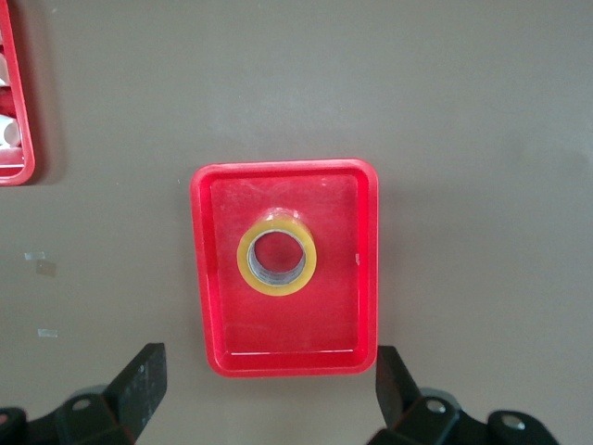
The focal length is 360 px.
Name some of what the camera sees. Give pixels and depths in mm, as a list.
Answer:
- tray (201,278): 536 mm
- tape (277,257): 556 mm

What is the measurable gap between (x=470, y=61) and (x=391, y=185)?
201 mm

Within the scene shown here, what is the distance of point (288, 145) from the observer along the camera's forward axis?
52.1 centimetres

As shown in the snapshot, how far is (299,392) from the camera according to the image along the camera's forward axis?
602mm

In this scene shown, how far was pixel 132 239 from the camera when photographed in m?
0.55

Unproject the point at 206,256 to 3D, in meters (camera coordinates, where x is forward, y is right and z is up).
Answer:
(0.529, -0.137, -0.048)

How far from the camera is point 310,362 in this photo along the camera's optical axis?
0.57m

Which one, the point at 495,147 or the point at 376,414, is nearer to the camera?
the point at 495,147

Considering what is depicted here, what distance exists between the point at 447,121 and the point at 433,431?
49.6cm

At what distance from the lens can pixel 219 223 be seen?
545 mm

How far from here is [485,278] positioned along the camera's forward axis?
21.98 inches

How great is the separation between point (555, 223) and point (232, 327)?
1.729 ft

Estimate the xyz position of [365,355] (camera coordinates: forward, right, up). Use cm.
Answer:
(56.0, 10.4, -20.6)

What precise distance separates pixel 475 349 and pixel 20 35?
0.83 m

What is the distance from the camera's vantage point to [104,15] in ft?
1.60

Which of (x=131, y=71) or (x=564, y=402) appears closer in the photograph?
(x=131, y=71)

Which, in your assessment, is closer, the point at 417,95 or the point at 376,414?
the point at 417,95

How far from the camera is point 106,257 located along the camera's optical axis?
1.834 feet
